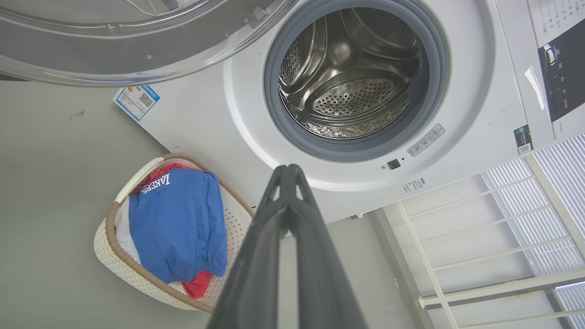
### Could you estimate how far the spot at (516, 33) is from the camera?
0.334m

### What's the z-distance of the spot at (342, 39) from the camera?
0.727m

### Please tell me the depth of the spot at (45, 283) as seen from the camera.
0.334m

